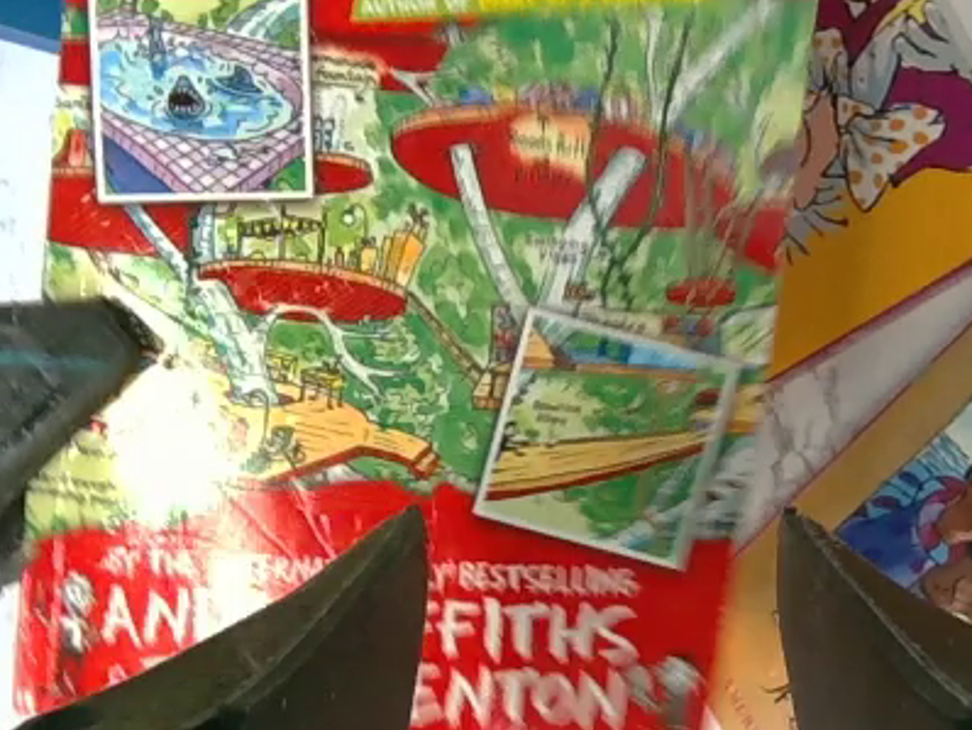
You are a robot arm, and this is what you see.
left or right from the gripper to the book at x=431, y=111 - left
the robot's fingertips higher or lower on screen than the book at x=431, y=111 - lower
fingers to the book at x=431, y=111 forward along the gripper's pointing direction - 2 inches
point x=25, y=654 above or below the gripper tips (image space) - below
